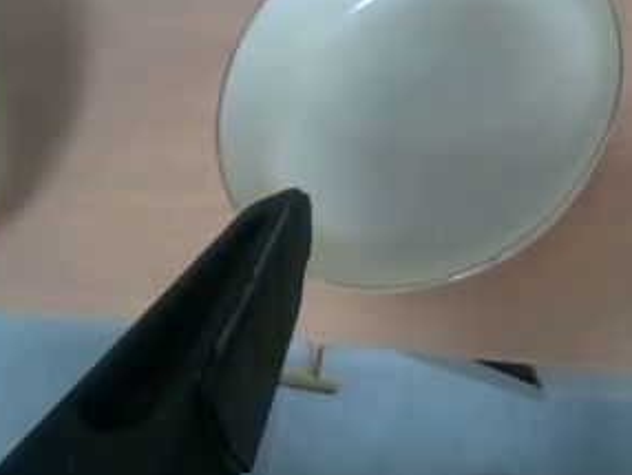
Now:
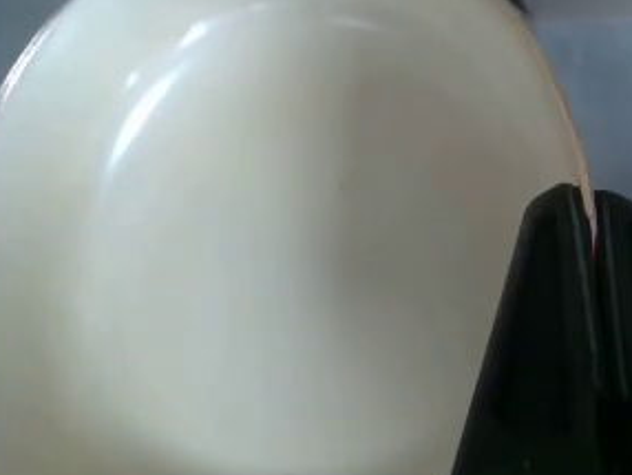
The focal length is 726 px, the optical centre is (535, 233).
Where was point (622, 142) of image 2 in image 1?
out of view
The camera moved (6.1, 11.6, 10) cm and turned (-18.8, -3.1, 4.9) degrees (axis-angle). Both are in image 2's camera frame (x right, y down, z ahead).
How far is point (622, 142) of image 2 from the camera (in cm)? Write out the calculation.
Match in image 1: out of view, so can't triangulate
Depth by eye ~ 88.9 cm
